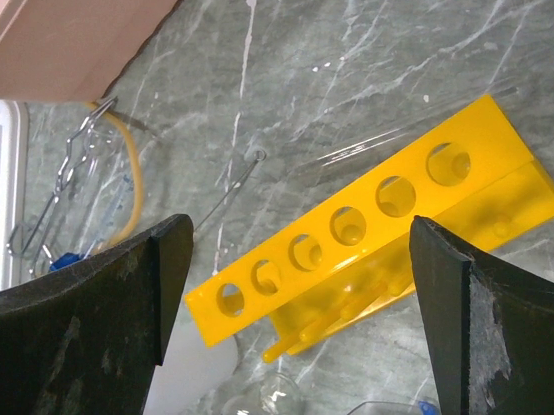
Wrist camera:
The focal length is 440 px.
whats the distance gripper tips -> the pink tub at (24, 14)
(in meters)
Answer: 0.288 metres in a straight line.
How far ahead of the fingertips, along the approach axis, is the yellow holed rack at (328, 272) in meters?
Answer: 0.034 metres along the approach axis.
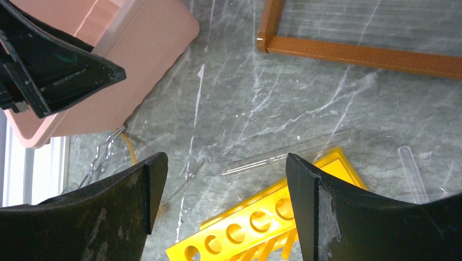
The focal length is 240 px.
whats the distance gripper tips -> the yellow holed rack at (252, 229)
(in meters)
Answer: 0.127 metres in a straight line.
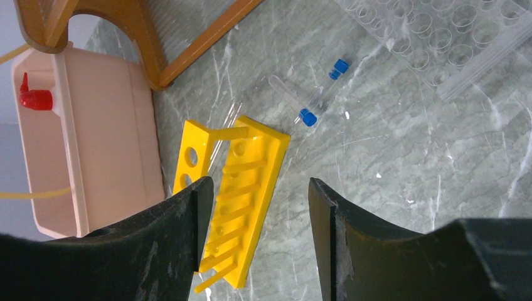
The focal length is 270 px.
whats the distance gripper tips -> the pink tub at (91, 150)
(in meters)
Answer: 0.328 metres in a straight line.
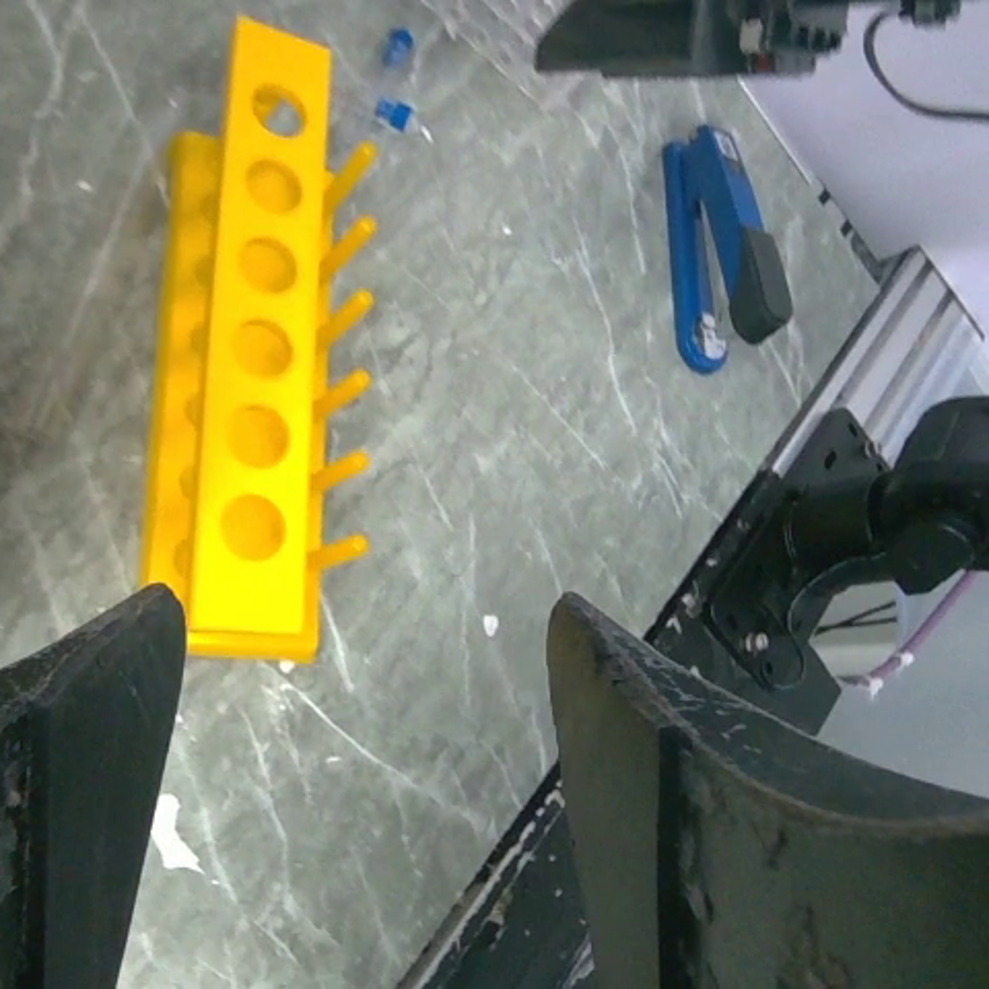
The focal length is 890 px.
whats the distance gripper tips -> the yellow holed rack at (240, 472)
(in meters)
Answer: 0.158 metres in a straight line.
